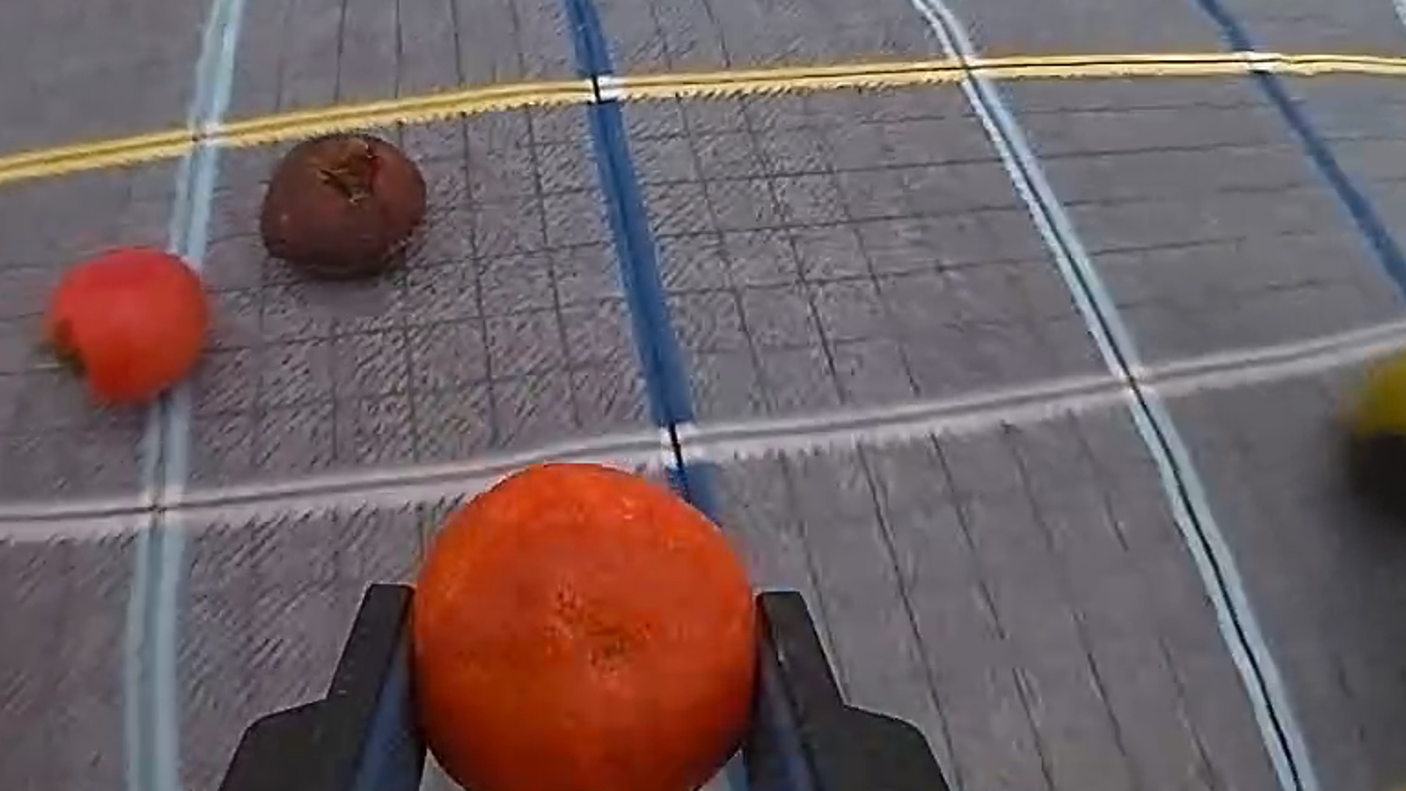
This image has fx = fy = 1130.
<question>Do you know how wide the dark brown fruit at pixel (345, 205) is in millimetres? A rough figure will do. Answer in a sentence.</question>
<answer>The physical width of the dark brown fruit at pixel (345, 205) comes out to 36 millimeters.</answer>
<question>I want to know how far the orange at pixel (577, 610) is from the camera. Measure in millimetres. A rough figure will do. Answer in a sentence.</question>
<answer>The camera sees the orange at pixel (577, 610) at a depth of 98 millimeters.</answer>
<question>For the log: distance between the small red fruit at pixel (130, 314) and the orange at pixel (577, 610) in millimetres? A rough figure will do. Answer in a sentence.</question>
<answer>A straight line from the small red fruit at pixel (130, 314) to the orange at pixel (577, 610) would be 147 millimeters long.</answer>
